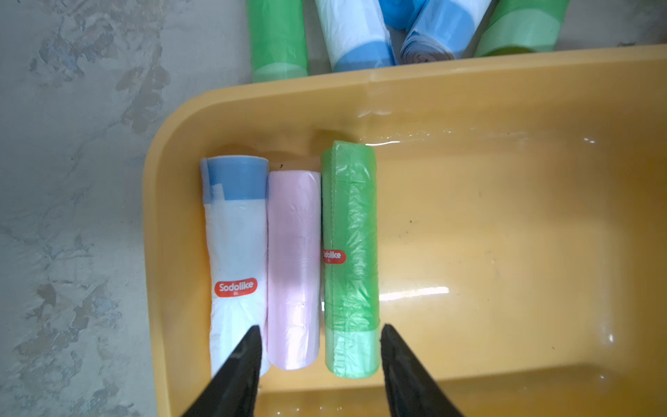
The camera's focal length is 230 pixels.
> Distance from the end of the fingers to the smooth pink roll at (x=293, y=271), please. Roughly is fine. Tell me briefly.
The gap is 7 centimetres.
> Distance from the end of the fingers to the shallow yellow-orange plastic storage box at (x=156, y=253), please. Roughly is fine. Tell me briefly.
The gap is 10 centimetres.
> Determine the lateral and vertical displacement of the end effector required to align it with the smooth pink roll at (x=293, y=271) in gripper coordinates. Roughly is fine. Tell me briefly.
You'd move 2 centimetres to the left and 3 centimetres down.
